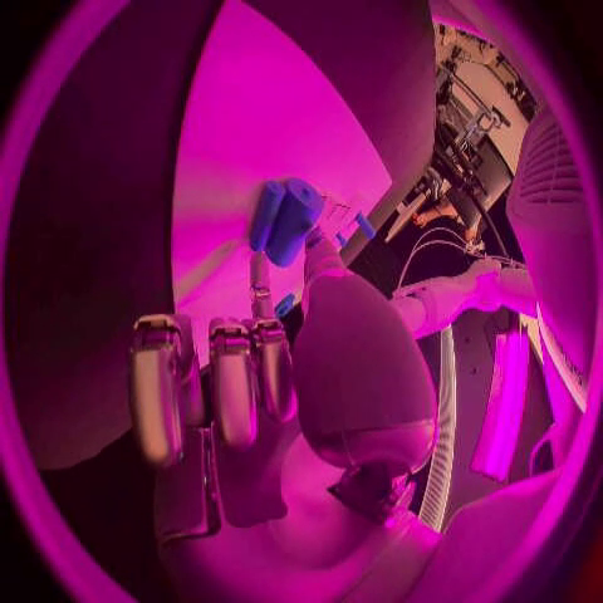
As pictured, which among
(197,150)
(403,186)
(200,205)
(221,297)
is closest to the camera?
(197,150)

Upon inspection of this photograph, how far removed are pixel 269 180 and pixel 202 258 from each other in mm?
72

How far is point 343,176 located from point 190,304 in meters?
0.199

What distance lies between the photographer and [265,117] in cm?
7.5

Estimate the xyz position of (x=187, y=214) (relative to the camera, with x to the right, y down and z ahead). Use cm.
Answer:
(-6.8, -4.3, 8.7)

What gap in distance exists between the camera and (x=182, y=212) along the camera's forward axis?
0.084 m

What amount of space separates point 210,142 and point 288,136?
0.173 ft

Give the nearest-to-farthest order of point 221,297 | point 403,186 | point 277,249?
point 277,249 < point 221,297 < point 403,186

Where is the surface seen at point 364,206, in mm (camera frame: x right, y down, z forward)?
(130, -146, 294)

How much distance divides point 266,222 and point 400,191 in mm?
498

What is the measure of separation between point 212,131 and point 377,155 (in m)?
0.210

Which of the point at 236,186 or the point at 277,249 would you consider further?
the point at 277,249

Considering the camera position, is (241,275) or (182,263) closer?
(182,263)

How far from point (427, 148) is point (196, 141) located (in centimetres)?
52.0

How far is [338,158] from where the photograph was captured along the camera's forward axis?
0.143 m

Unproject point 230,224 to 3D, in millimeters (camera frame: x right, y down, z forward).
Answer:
(-51, -47, 120)

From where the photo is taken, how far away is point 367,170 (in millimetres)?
195

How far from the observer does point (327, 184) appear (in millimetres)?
163

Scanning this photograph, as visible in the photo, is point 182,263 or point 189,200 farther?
point 182,263

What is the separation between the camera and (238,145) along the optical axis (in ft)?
0.256

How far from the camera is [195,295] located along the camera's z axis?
14.6 cm

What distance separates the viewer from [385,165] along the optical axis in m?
0.217

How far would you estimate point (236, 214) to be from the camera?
0.383ft
